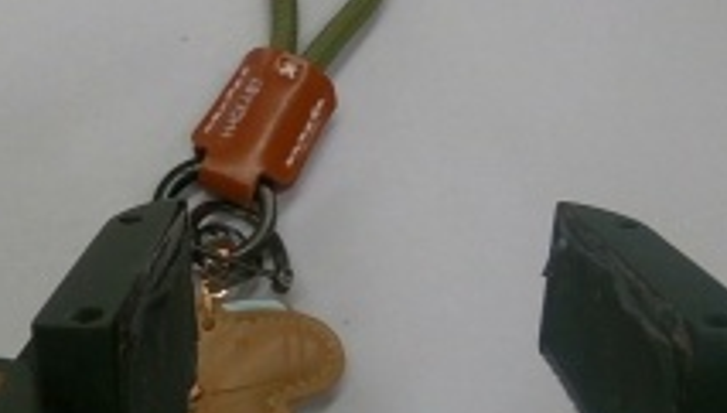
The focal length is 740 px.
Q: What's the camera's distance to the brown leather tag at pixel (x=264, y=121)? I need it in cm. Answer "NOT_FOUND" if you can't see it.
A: It's roughly 17.1 cm from the lens.
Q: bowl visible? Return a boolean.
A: False
